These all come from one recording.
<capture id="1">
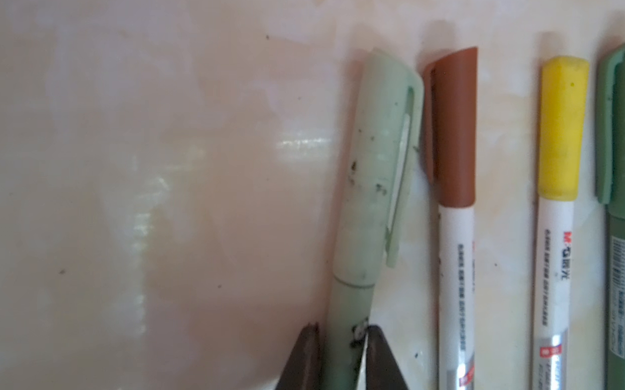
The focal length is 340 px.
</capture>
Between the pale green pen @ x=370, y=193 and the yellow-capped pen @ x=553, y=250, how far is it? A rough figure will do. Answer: approx. 68 mm
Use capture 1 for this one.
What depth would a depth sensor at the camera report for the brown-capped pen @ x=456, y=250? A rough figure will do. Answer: approx. 97 mm
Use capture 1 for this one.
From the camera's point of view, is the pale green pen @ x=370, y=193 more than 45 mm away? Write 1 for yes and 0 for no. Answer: 1
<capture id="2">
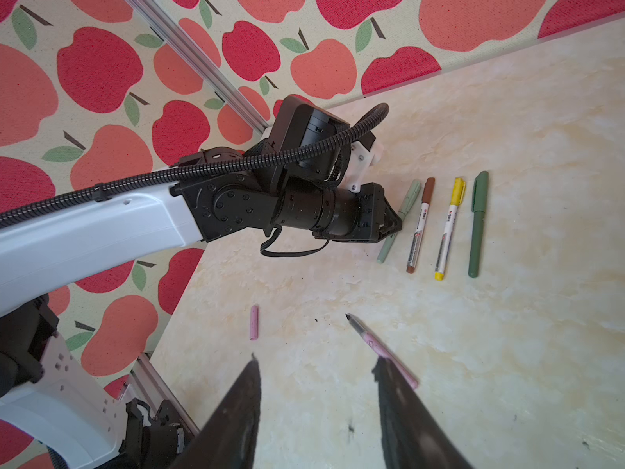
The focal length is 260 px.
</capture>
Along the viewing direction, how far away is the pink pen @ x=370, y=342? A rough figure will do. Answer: approx. 346 mm
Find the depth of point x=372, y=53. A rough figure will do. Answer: approx. 549 mm
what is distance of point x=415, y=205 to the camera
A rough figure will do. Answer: approx. 401 mm
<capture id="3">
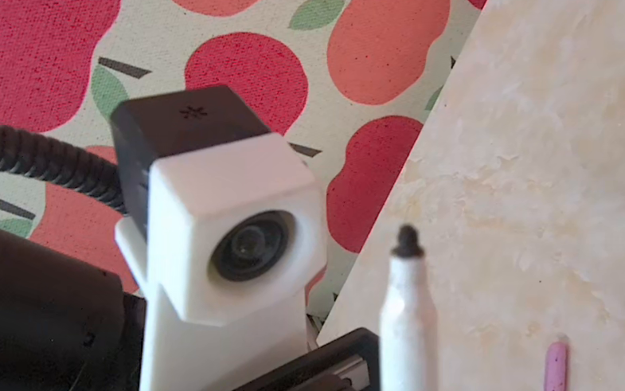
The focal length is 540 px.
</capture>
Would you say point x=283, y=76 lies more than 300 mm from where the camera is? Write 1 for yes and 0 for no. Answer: 1
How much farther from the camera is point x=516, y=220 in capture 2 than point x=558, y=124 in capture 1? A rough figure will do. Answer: 212 mm
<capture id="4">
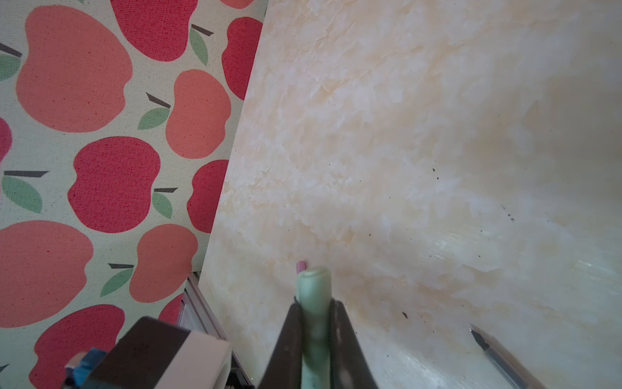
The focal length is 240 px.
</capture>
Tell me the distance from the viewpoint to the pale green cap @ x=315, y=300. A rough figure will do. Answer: approx. 90 mm
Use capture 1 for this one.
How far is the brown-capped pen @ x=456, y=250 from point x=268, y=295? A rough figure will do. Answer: approx. 55 mm
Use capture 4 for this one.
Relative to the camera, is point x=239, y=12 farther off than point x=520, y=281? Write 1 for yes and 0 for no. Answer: 1
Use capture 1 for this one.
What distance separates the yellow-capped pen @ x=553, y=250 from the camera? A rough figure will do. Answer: approx. 106 mm
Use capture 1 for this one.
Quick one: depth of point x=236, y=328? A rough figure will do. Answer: approx. 100 mm
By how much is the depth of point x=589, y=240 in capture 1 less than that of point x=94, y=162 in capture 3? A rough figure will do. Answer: 32 mm
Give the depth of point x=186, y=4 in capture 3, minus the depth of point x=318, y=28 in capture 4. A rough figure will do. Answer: 191 mm
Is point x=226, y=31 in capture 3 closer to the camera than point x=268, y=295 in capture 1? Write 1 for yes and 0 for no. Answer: 0
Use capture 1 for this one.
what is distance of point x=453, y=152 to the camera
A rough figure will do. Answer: approx. 91 mm
